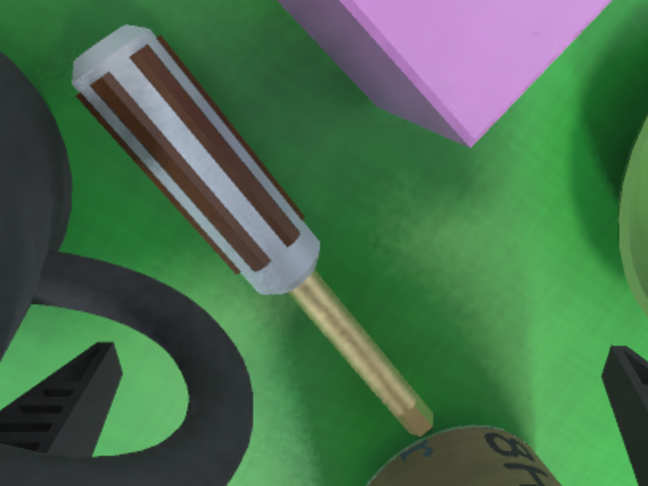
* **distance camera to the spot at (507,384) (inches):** 7.1
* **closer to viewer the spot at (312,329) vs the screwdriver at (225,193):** screwdriver at (225,193)
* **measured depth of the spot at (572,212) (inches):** 6.4
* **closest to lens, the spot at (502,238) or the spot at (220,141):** spot at (220,141)
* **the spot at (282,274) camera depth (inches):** 5.1
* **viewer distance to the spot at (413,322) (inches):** 6.5
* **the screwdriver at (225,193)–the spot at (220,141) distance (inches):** 0.4
